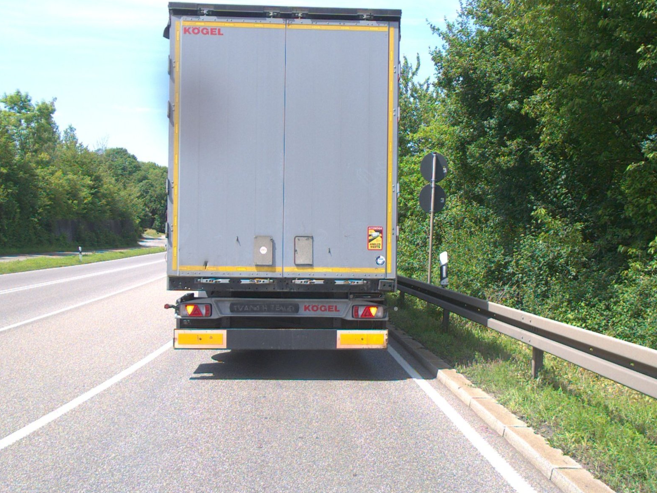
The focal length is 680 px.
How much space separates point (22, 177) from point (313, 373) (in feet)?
167

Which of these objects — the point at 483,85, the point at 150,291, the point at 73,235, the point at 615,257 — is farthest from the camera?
the point at 73,235

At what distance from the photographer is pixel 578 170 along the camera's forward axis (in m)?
13.2

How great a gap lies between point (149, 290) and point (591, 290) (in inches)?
528

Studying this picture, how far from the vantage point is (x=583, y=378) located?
22.2 feet

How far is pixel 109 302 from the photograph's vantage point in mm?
16554

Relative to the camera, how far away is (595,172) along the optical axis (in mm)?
12908

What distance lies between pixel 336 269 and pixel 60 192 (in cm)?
6572

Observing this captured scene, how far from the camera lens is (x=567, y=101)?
13532 mm

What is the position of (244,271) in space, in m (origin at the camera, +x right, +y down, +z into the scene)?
(-0.92, 0.26, 7.48)

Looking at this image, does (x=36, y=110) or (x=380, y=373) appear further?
(x=36, y=110)

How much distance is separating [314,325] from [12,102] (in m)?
63.5

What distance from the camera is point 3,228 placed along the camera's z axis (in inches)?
2057

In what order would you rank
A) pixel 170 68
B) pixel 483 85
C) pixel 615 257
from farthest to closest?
1. pixel 483 85
2. pixel 615 257
3. pixel 170 68

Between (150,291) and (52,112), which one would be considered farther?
(52,112)

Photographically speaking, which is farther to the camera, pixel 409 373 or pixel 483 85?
pixel 483 85

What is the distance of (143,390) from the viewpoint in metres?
6.89

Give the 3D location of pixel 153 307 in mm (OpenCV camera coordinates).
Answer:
(-3966, 1311, 15362)

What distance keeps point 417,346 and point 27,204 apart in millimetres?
55405

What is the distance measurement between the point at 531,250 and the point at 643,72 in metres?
4.58

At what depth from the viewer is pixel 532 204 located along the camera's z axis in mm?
14467

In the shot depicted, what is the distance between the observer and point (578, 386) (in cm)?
684

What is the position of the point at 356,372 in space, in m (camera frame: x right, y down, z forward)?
(0.33, 1.40, 7.93)
